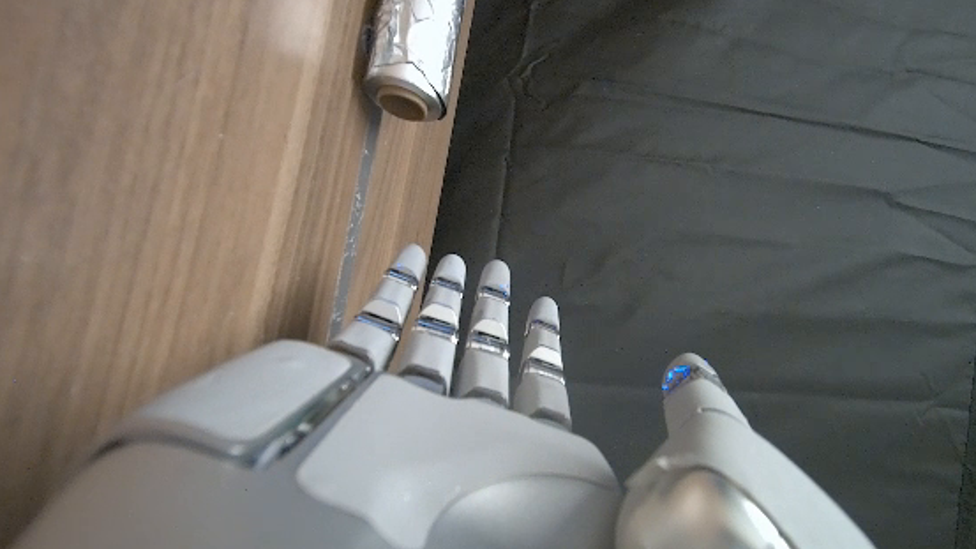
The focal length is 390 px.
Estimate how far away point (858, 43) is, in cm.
58.4
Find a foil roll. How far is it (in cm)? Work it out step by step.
Location: (408, 76)
Opposite edges: (374, 39), (456, 53)
Size in the image = √((456 − 374)² + (53 − 39)²) = 83 px
Real size ≈ 4.5 cm
Distance = focal length × real size ÷ size in the image = 390 × 4.5 ÷ 83 = 21.1 cm
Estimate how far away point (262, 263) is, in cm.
15.5
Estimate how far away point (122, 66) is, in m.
0.091
